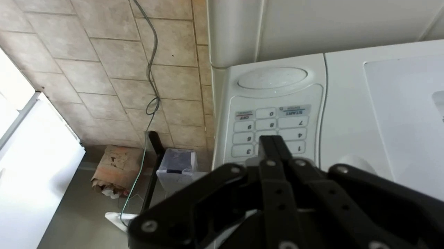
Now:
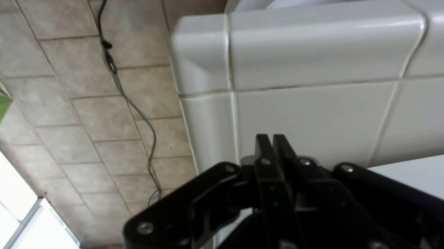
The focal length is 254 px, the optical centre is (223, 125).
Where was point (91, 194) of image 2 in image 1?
[89, 94]
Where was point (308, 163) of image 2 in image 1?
on the gripper
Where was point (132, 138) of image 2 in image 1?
[132, 39]
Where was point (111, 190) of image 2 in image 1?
[109, 93]
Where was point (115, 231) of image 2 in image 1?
[113, 134]
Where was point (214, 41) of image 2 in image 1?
out of view
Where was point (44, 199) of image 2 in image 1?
[42, 93]
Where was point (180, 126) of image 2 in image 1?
[184, 31]
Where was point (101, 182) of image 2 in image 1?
[99, 83]
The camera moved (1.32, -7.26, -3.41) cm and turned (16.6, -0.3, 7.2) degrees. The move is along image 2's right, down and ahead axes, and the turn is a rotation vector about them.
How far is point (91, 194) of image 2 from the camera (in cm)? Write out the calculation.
Match in image 1: (89, 94)
Lens distortion: small
Corrected for the turn = (89, 94) rotated by (-16.6, 0.3, -7.2) degrees = (90, 185)
Parallax in y = 185 - 194 = -9 px, too small to triangulate
Depth ≈ 190.1 cm
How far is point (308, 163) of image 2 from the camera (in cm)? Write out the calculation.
Match in image 1: it moves with the camera, so can't triangulate
Depth ≈ 12.6 cm
